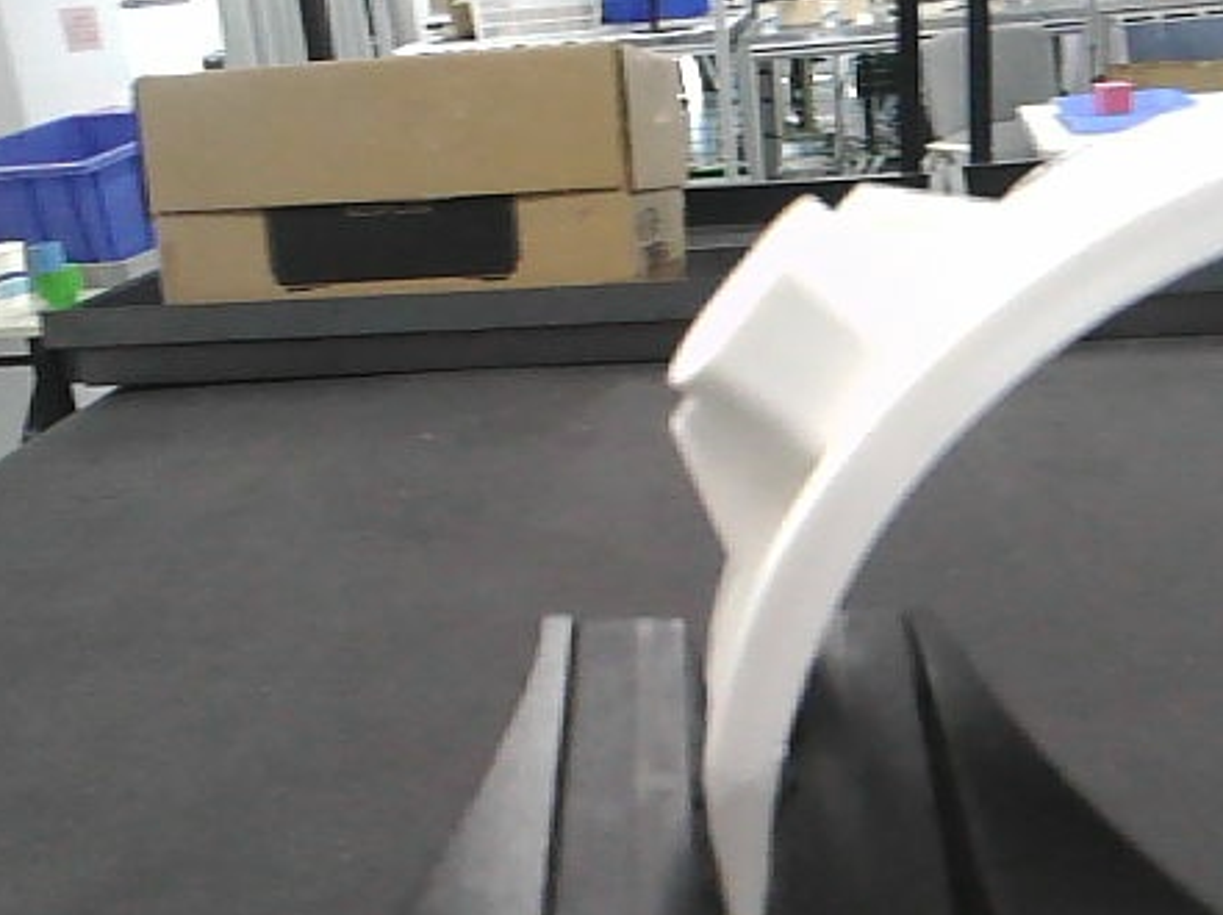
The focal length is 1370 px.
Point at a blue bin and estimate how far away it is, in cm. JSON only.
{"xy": [62, 181], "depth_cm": 177.5}
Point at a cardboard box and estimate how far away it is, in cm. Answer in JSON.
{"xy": [464, 167], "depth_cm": 117.2}
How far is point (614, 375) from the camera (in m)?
1.158
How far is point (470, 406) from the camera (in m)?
1.123
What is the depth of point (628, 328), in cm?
117.6
